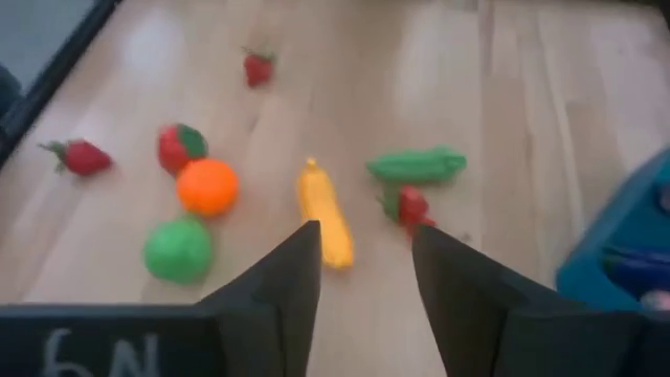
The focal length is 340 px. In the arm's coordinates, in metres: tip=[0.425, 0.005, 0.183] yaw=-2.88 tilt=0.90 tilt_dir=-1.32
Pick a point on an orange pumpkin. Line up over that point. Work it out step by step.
Orange pumpkin: pixel (207, 178)
Spot straight below the gripper: (344, 332)
Offset right in the picture ≈ -0.118 m
Offset up in the picture ≈ 0.117 m
Picture right, in the arm's axes = (cos(yaw), sin(yaw)) = (cos(-2.88), sin(-2.88)) = (-0.966, -0.259)
Picture up, in the arm's axes = (-sin(yaw), cos(yaw)) = (0.259, -0.966)
Move = offset right × picture right + offset up × picture up = -0.118 × (-0.966, -0.259) + 0.117 × (0.259, -0.966) = (0.144, -0.082) m
Target = tip + move = (0.425, 0.005) + (0.144, -0.082) = (0.569, -0.077) m
Length of the move = √(0.144² + (-0.082)²) = 0.166 m
Lined up already (within 0.02 m)? 0.166 ≥ 0.02, so no
